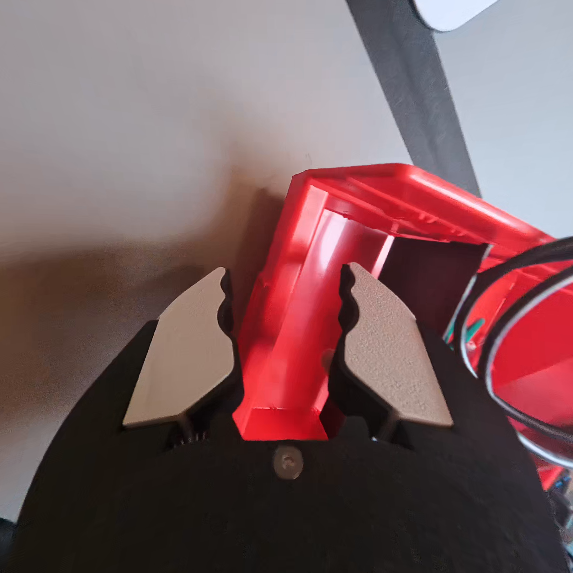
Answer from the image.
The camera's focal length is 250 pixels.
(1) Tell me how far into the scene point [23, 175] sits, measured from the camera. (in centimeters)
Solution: 13.6 centimeters
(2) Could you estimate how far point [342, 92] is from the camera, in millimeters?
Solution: 165 millimeters
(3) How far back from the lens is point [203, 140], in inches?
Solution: 6.0 inches
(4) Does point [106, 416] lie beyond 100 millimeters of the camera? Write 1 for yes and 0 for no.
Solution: 0
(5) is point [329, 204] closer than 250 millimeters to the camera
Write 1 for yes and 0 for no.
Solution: 1
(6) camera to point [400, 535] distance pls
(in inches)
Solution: 1.6 inches
